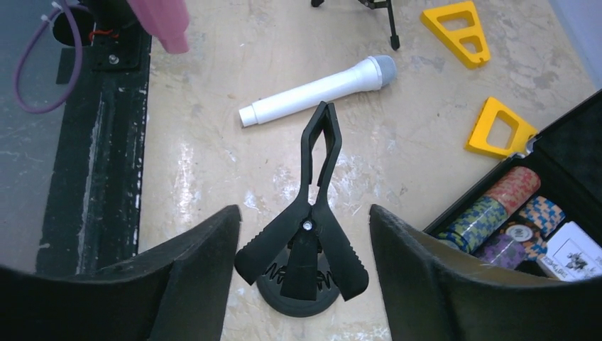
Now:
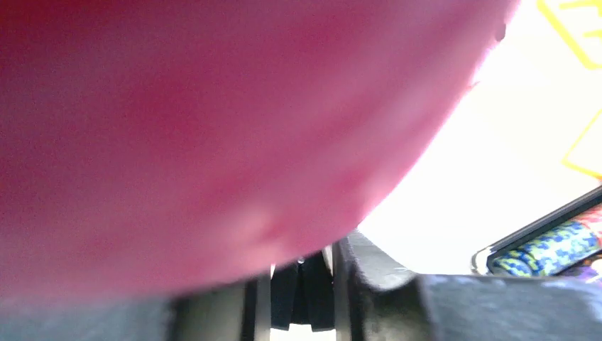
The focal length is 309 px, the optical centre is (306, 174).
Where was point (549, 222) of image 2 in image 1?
[467, 199]
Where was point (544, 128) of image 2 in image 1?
[447, 120]
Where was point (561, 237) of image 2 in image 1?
[477, 212]
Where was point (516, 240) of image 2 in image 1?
[442, 222]
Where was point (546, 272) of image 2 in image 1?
[471, 246]
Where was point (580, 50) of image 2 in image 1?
[461, 53]
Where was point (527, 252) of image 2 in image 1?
[453, 231]
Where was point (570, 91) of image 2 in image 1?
[460, 87]
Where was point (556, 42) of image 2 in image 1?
[442, 48]
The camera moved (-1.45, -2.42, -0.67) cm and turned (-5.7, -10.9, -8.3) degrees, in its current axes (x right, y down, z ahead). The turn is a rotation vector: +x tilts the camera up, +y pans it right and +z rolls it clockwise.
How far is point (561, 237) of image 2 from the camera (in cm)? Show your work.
Same point in image 1: (477, 212)
Lens distortion: small
Without the rotation = (477, 212) rotated by (5.7, 10.9, 8.3) degrees = (555, 216)
Parallax in y = 216 - 237 = -21 px
Pixels from centre = 216 - 174 = 42 px
Depth = (focal length * move down - pixels from centre * move ahead) / parallax = (309 * (-2.42) - 42 * (-0.67)) / (-21) = (-747.78 - (-28.14)) / (-21) = -719.64 / (-21) = 34.3 cm
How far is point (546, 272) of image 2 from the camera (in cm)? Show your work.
Same point in image 1: (471, 246)
Lens distortion: small
Without the rotation = (471, 246) rotated by (5.7, 10.9, 8.3) degrees = (539, 251)
Parallax in y = 251 - 272 = -21 px
Pixels from centre = 251 - 174 = 77 px
Depth = (focal length * move down - pixels from centre * move ahead) / parallax = (309 * (-2.42) - 77 * (-0.67)) / (-21) = (-747.78 - (-51.59)) / (-21) = -696.19 / (-21) = 33.2 cm
